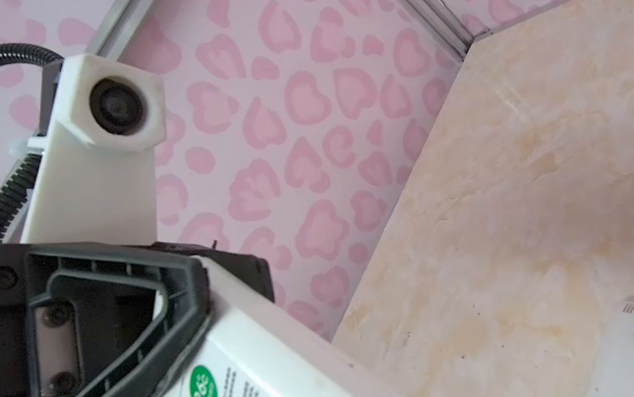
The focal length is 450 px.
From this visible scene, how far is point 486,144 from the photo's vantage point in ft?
1.707

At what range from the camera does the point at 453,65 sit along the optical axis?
777 millimetres

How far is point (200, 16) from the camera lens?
0.659 meters

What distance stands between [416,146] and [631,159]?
44.7cm

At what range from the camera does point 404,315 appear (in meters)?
0.500

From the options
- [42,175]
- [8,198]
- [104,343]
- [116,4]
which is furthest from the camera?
[116,4]

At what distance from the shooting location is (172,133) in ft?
2.138

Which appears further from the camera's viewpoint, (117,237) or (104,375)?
(117,237)

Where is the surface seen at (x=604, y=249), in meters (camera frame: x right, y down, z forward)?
(0.223, 0.035, 0.305)

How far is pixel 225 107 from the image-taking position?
67.0 cm

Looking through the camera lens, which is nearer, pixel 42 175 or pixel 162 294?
pixel 162 294

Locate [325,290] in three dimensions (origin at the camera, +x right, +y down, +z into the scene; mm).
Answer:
(18, 140, 716)

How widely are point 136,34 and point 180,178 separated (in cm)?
16.6

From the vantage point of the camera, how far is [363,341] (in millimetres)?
549

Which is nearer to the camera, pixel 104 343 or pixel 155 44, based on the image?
pixel 104 343

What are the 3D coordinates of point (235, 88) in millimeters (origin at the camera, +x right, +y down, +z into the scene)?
(-103, -137, 673)

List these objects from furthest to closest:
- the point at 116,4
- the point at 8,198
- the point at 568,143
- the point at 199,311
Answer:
1. the point at 116,4
2. the point at 568,143
3. the point at 8,198
4. the point at 199,311

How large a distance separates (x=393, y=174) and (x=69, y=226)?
58.8 cm

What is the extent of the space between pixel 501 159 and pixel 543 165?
6.9 centimetres

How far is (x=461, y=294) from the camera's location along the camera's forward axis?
0.429m

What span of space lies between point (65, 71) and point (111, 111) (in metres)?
0.021

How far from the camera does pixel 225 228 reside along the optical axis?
0.672 meters

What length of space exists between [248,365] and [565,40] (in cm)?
52.0
